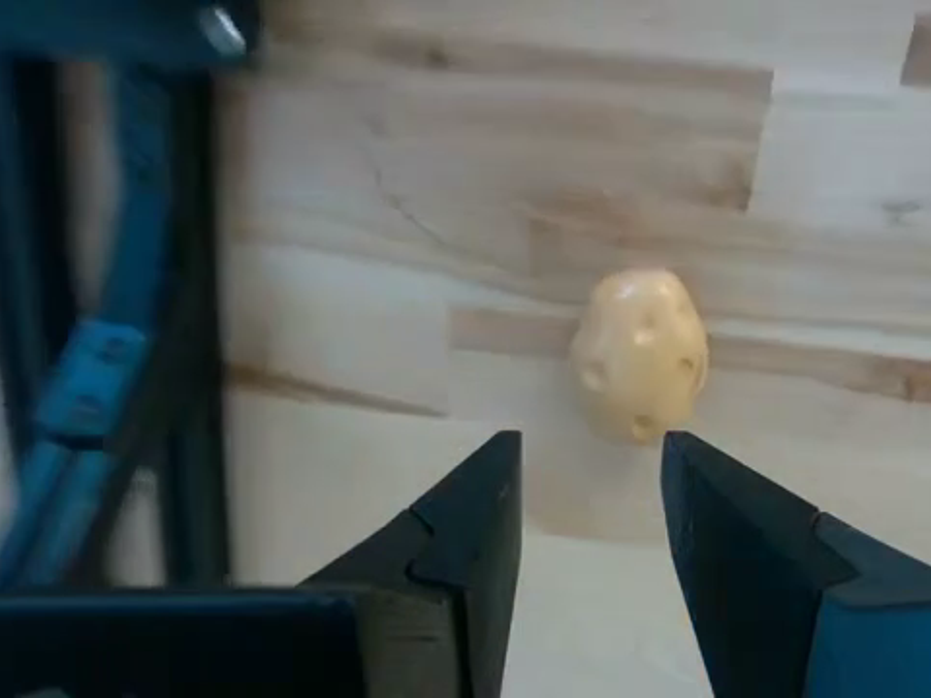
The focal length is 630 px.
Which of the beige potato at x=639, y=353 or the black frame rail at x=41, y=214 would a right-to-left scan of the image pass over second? The black frame rail.
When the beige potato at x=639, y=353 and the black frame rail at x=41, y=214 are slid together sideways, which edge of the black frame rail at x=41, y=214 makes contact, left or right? Right.
